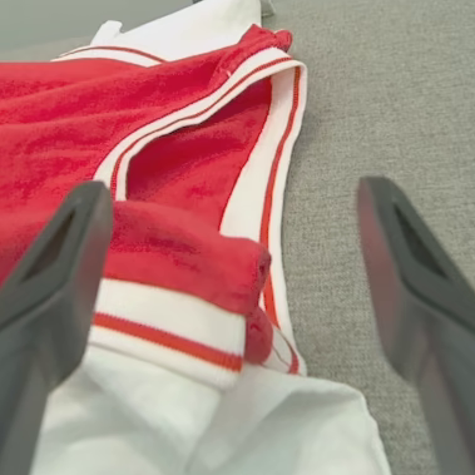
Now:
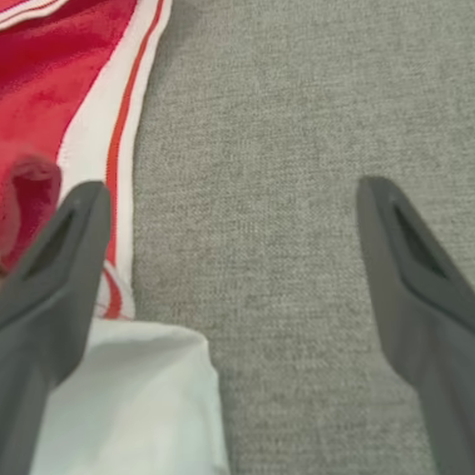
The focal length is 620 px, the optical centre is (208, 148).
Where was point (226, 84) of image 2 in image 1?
[350, 184]
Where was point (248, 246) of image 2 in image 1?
hidden
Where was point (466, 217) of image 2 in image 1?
out of view
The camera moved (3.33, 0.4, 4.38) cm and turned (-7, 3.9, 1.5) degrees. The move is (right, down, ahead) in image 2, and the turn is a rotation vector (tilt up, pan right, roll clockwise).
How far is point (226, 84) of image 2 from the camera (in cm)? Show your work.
In image 1: (350, 184)
Lens distortion: small
Corrected for the turn = (350, 184) rotated by (7, -3.9, -1.5) degrees = (306, 105)
Parallax in x = 306 - 226 = 80 px
Pixels from centre = 306 - 208 = 98 px
Depth = (focal length * move right - pixels from centre * move ahead) / parallax = (620 * 3.33 - 98 * 4.38) / 80 = (2064.6 - 429.24) / 80 = 1635.36 / 80 = 20.4 cm
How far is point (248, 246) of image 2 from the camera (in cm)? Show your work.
In image 1: hidden, so can't triangulate
Estimated depth: about 15.6 cm
